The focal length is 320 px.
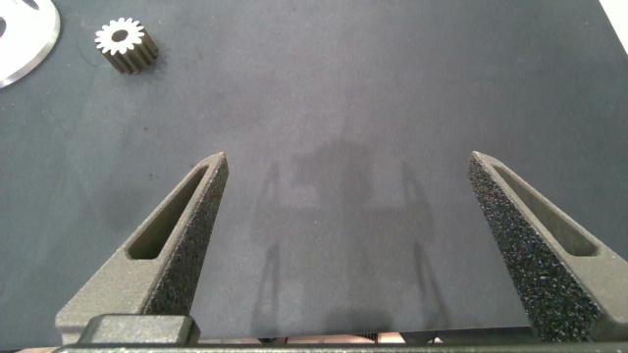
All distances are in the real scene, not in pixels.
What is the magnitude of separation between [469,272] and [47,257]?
0.30 m

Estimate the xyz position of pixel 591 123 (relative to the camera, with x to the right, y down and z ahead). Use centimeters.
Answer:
(22.3, -4.4, 25.9)

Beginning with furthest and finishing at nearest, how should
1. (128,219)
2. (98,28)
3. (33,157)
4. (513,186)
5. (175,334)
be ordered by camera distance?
(98,28) > (33,157) > (128,219) > (513,186) > (175,334)

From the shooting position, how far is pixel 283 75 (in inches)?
11.22

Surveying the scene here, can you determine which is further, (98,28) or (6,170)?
(98,28)

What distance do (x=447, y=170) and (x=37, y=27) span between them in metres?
0.40

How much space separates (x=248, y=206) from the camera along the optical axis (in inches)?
9.45

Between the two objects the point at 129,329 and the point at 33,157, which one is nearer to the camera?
the point at 129,329

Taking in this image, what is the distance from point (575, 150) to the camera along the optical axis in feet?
0.82

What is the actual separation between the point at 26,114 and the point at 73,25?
0.342 feet

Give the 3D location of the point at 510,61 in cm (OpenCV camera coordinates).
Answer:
(17.3, -10.4, 28.4)

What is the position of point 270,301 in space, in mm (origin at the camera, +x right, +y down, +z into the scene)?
(-32, 84, 215)

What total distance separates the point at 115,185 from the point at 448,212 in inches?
10.14

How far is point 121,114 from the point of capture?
0.28 m

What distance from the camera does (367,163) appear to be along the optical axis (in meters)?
0.25

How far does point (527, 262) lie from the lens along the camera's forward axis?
0.09m

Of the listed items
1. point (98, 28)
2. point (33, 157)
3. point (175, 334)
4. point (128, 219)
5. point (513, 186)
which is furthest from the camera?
point (98, 28)

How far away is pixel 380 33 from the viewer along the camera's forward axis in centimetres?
30.0

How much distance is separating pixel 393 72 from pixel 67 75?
301mm

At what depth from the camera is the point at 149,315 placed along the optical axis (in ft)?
0.21

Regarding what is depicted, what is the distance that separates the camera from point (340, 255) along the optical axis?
8.85 inches

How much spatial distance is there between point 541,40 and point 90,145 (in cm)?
41.0

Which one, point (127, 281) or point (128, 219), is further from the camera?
point (128, 219)
